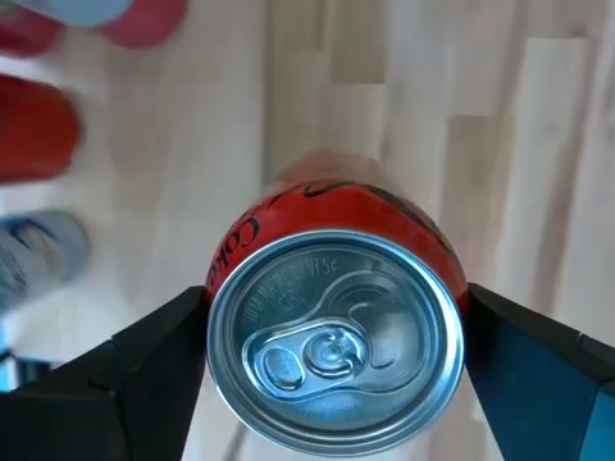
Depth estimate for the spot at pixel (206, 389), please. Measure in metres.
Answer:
0.348 m.
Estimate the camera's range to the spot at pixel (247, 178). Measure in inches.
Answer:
10.4 in.
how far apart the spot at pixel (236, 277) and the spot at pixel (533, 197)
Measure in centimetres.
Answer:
26.7 cm.
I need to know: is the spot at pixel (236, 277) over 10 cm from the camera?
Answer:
No.
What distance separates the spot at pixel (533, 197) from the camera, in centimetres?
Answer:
28.7 cm.
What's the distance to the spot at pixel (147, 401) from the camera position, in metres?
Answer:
0.069 m.
